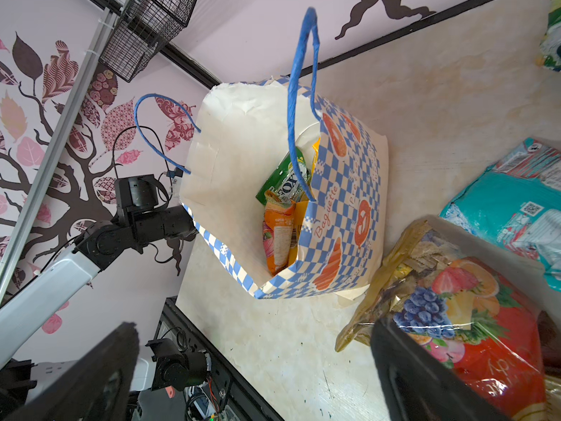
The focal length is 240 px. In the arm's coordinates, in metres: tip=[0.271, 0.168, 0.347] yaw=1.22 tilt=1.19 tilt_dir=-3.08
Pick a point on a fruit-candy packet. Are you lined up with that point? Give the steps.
Fruit-candy packet: at (447, 298)
Spot straight below the gripper: (451, 353)
Gap right in the image ≈ 0.028 m
Gap up in the image ≈ 0.044 m
Image right, in the arm's axes = (cos(yaw), sin(yaw)) = (cos(1.22), sin(1.22)) = (0.344, 0.939)
Image up, in the arm's axes = (-sin(yaw), cos(yaw)) = (-0.939, 0.344)
Move = gap right × image right + gap up × image up = 0.028 × (0.344, 0.939) + 0.044 × (-0.939, 0.344) = (-0.032, 0.041) m
Goal = tip + move = (0.271, 0.168) + (-0.032, 0.041) = (0.239, 0.209) m
Distance to move = √((-0.032)² + 0.041²) = 0.052 m
Lined up (within 0.02 m)? 0.052 ≥ 0.02, so no
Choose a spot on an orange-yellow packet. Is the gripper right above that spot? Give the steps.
Orange-yellow packet: at (279, 210)
Spot straight below the gripper: (451, 353)
Gap right in the image ≈ -0.164 m
Gap up in the image ≈ 0.205 m
Image right, in the arm's axes = (cos(yaw), sin(yaw)) = (cos(1.22), sin(1.22)) = (0.344, 0.939)
Image up, in the arm's axes = (-sin(yaw), cos(yaw)) = (-0.939, 0.344)
Move = gap right × image right + gap up × image up = -0.164 × (0.344, 0.939) + 0.205 × (-0.939, 0.344) = (-0.249, -0.083) m
Goal = tip + move = (0.271, 0.168) + (-0.249, -0.083) = (0.022, 0.085) m
Distance to move = √((-0.249)² + (-0.083)²) = 0.262 m
Lined up (within 0.02 m)? 0.262 ≥ 0.02, so no
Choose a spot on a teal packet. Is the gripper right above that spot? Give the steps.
Teal packet: at (533, 206)
Spot straight below the gripper: (451, 353)
Gap right in the image ≈ 0.126 m
Gap up in the image ≈ 0.123 m
Image right, in the arm's axes = (cos(yaw), sin(yaw)) = (cos(1.22), sin(1.22)) = (0.344, 0.939)
Image up, in the arm's axes = (-sin(yaw), cos(yaw)) = (-0.939, 0.344)
Move = gap right × image right + gap up × image up = 0.126 × (0.344, 0.939) + 0.123 × (-0.939, 0.344) = (-0.072, 0.161) m
Goal = tip + move = (0.271, 0.168) + (-0.072, 0.161) = (0.199, 0.329) m
Distance to move = √((-0.072)² + 0.161²) = 0.176 m
Lined up (within 0.02 m)? 0.176 ≥ 0.02, so no
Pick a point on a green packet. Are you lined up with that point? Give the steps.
Green packet: at (281, 183)
Spot straight below the gripper: (451, 353)
Gap right in the image ≈ -0.188 m
Gap up in the image ≈ 0.291 m
Image right, in the arm's axes = (cos(yaw), sin(yaw)) = (cos(1.22), sin(1.22)) = (0.344, 0.939)
Image up, in the arm's axes = (-sin(yaw), cos(yaw)) = (-0.939, 0.344)
Move = gap right × image right + gap up × image up = -0.188 × (0.344, 0.939) + 0.291 × (-0.939, 0.344) = (-0.338, -0.076) m
Goal = tip + move = (0.271, 0.168) + (-0.338, -0.076) = (-0.067, 0.092) m
Distance to move = √((-0.338)² + (-0.076)²) = 0.346 m
Lined up (within 0.02 m)? 0.346 ≥ 0.02, so no
